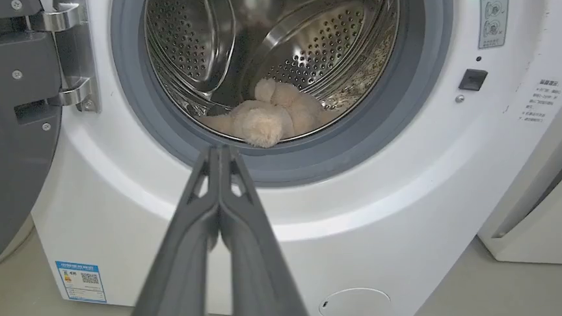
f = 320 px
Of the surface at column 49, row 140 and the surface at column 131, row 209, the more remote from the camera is the surface at column 131, row 209.
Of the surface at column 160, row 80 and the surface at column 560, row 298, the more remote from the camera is the surface at column 560, row 298.
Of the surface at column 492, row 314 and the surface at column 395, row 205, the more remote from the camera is the surface at column 492, row 314.
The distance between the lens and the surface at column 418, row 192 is 42.8 cm.
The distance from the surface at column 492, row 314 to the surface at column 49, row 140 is 85.0 cm.
